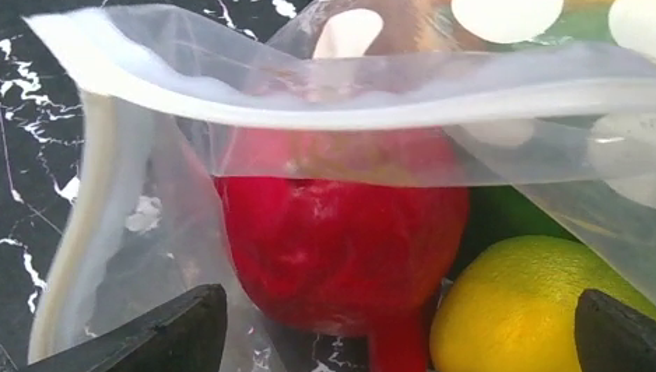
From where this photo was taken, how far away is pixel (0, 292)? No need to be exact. 23 centimetres
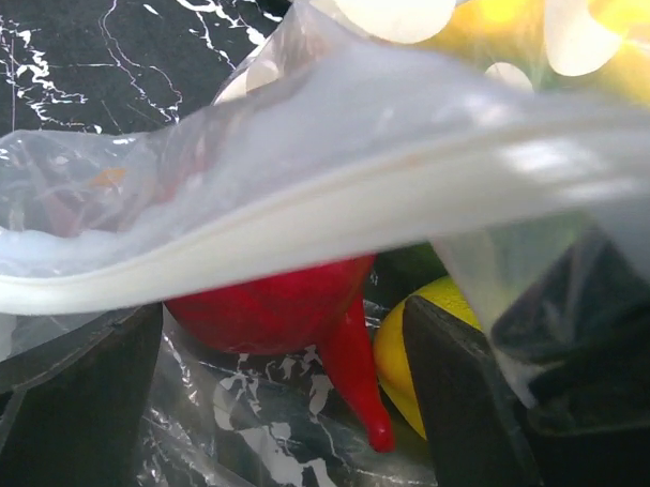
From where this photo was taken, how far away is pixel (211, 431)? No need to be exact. 17 centimetres
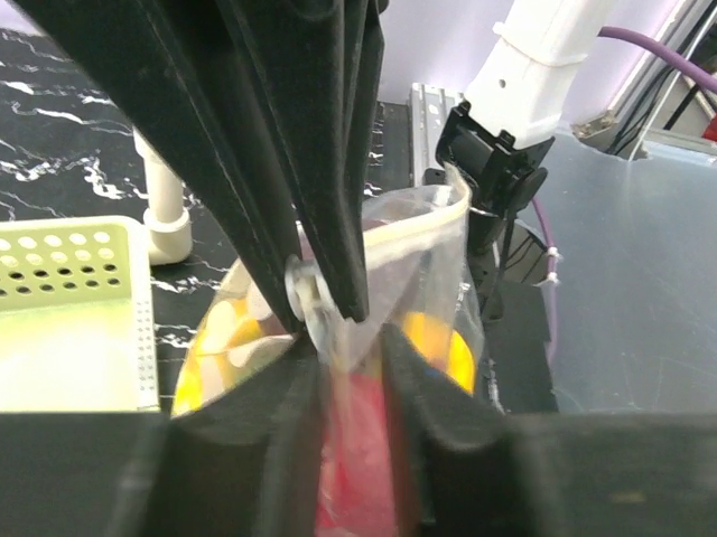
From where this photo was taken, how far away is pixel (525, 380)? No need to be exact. 41 centimetres
